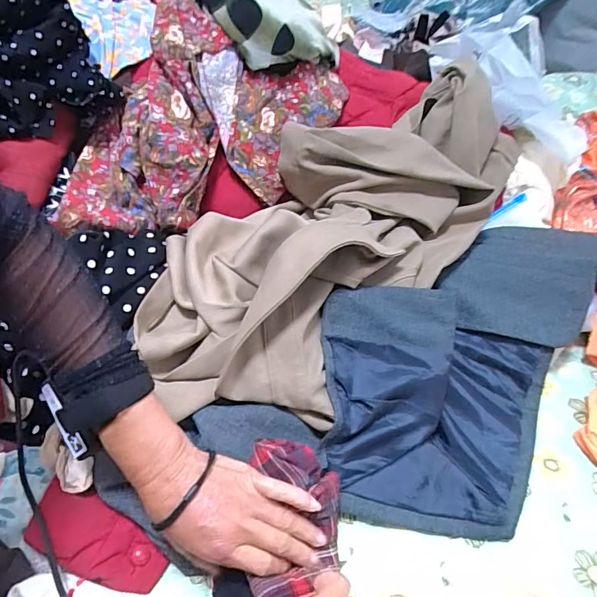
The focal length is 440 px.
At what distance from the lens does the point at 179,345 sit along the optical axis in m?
0.424

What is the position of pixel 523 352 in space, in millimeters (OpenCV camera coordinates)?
(267, 65, 525)

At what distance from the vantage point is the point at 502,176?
24.36 inches

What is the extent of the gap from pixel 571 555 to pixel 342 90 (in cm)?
63.4

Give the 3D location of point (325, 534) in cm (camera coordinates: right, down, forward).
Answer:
(2.4, 20.6, 38.6)

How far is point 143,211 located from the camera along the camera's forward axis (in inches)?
21.82

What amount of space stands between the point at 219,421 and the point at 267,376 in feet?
0.205

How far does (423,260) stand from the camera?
51.0cm

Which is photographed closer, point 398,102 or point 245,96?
point 245,96

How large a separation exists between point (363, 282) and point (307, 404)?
149 mm

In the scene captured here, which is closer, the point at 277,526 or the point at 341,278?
the point at 277,526

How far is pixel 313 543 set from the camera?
373 mm

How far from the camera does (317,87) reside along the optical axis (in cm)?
62.3

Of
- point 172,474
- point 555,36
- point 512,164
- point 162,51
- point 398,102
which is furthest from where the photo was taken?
point 555,36

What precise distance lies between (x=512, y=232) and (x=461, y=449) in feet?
1.000

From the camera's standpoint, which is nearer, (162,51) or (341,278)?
(341,278)

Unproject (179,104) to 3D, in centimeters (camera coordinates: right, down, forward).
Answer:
(-14.9, -24.2, 55.1)

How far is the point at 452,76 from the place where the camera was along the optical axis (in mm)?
594

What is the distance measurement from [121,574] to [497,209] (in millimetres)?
608

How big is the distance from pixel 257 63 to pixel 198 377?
0.416 meters

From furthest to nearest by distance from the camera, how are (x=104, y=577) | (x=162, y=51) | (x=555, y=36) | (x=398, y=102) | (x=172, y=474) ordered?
(x=555, y=36) → (x=398, y=102) → (x=162, y=51) → (x=104, y=577) → (x=172, y=474)

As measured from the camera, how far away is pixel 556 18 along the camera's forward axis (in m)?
1.055

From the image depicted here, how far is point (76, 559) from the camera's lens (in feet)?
1.229
